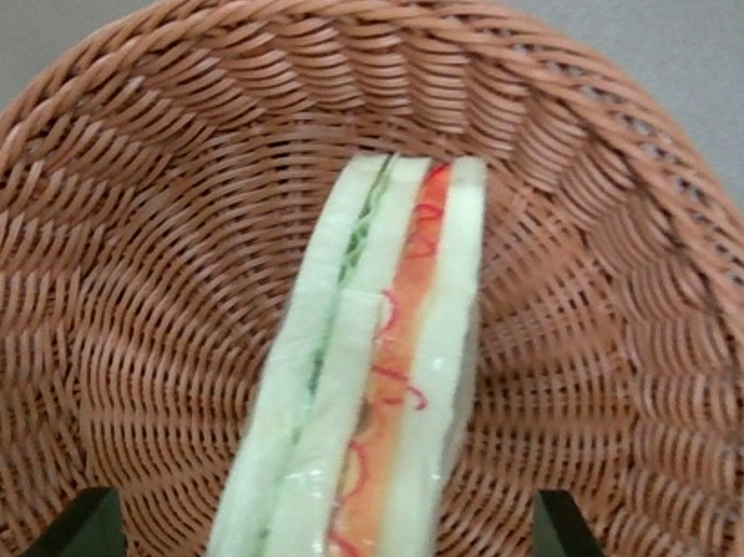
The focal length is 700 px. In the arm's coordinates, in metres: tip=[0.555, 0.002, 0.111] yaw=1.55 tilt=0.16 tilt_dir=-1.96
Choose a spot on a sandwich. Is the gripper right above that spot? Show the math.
Sandwich: pixel (361, 429)
Where the gripper would land: (332, 499)
Offset right in the picture ≈ 0.005 m
Offset up in the picture ≈ 0.014 m
Picture right, in the arm's axes = (cos(yaw), sin(yaw)) = (cos(1.55), sin(1.55)) = (0.021, 1.000)
Picture up, in the arm's axes = (-sin(yaw), cos(yaw)) = (-1.000, 0.021)
Move = offset right × picture right + offset up × picture up = 0.005 × (0.021, 1.000) + 0.014 × (-1.000, 0.021) = (-0.014, 0.005) m
New position = tip + move = (0.555, 0.002) + (-0.014, 0.005) = (0.541, 0.007) m
Distance to move = √((-0.014)² + 0.005²) = 0.015 m
Lined up (within 0.02 m)? 0.015 < 0.02, so yes
